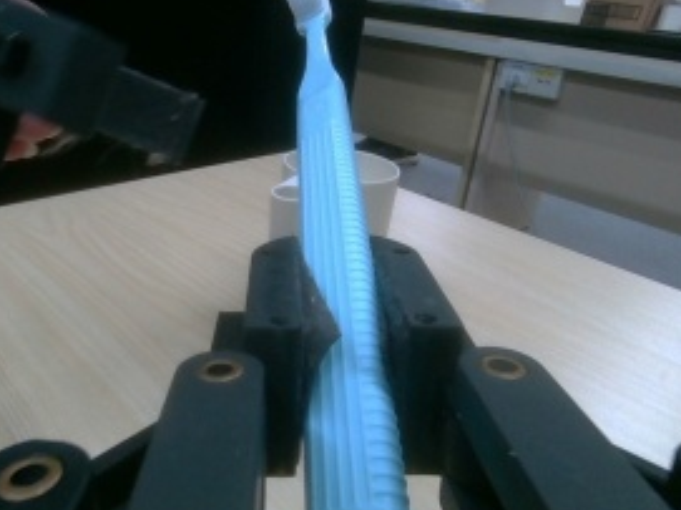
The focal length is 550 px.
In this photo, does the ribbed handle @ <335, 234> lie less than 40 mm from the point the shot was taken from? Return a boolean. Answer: false
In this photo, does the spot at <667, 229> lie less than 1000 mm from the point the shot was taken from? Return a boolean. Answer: false
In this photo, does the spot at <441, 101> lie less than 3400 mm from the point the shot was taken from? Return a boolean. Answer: true
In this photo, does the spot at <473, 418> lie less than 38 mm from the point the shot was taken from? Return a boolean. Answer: false
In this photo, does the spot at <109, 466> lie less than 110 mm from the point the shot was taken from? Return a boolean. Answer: true
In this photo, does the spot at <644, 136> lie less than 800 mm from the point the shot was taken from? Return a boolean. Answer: false
